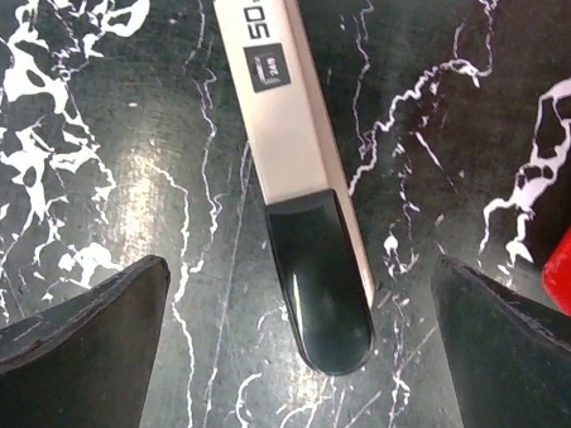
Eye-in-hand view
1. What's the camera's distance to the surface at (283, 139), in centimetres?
Somewhere near 16.7 centimetres.
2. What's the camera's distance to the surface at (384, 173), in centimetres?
Somewhere near 21.4 centimetres.
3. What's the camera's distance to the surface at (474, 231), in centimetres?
Somewhere near 21.7 centimetres.
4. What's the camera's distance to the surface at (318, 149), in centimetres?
Somewhere near 16.7 centimetres.
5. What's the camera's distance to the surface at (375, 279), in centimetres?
Somewhere near 22.5 centimetres.
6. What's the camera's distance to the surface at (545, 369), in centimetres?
Somewhere near 8.1 centimetres.
